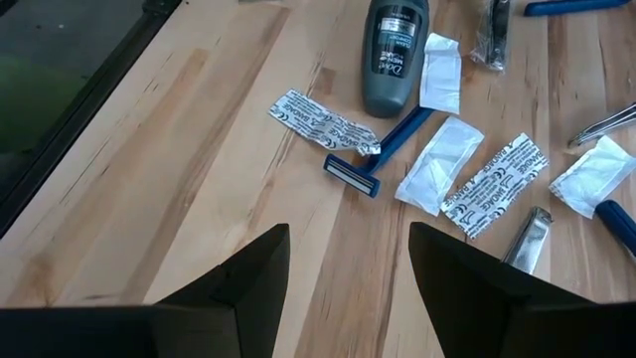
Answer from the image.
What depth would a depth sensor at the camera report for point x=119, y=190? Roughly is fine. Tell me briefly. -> 20 centimetres from the camera.
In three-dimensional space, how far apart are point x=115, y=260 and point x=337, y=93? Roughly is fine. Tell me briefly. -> That's roughly 18 centimetres.
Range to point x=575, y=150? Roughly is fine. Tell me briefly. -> It's 23 centimetres away.
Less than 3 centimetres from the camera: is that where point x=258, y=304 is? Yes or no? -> no
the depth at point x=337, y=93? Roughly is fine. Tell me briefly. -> It's roughly 24 centimetres from the lens.
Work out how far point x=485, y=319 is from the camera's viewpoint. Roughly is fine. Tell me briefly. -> The depth is 7 centimetres.
